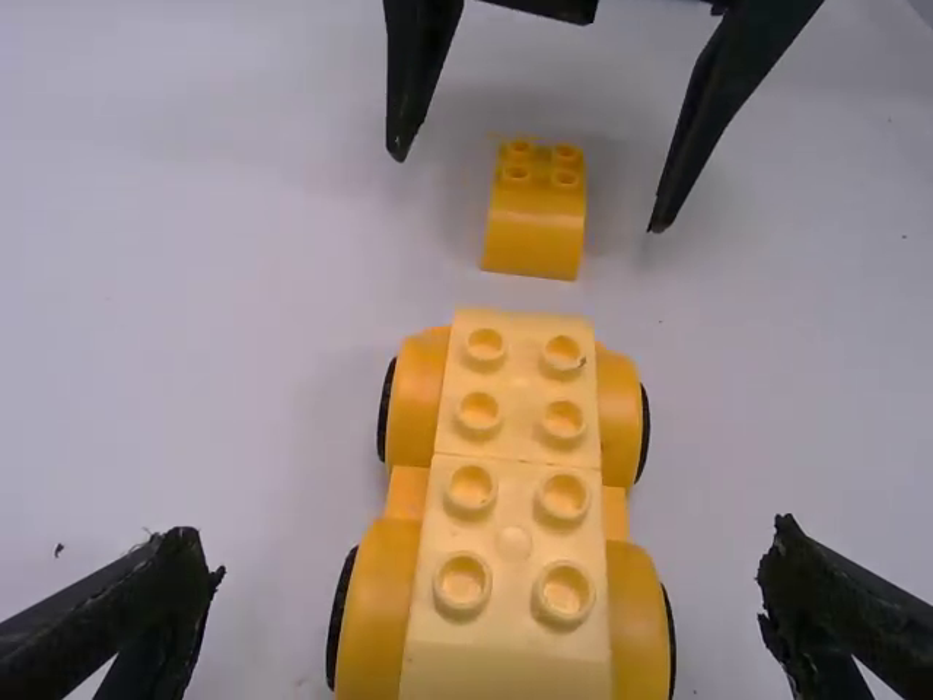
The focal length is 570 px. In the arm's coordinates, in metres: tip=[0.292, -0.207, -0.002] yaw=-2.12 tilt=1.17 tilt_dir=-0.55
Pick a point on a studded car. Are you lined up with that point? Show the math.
Studded car: at (513, 525)
Where the gripper would land if lowered straight down: (481, 565)
Offset right in the image ≈ 0.005 m
Offset up in the image ≈ 0.008 m
Image right, in the arm's axes = (cos(yaw), sin(yaw)) = (cos(-2.12), sin(-2.12)) = (-0.522, -0.853)
Image up, in the arm's axes = (-sin(yaw), cos(yaw)) = (0.853, -0.522)
Move = offset right × image right + offset up × image up = 0.005 × (-0.522, -0.853) + 0.008 × (0.853, -0.522) = (0.004, -0.008) m
Goal = tip + move = (0.292, -0.207) + (0.004, -0.008) = (0.296, -0.215) m
Length of the move = √(0.004² + (-0.008)²) = 0.009 m
Lined up (within 0.02 m)? 0.009 < 0.02, so yes
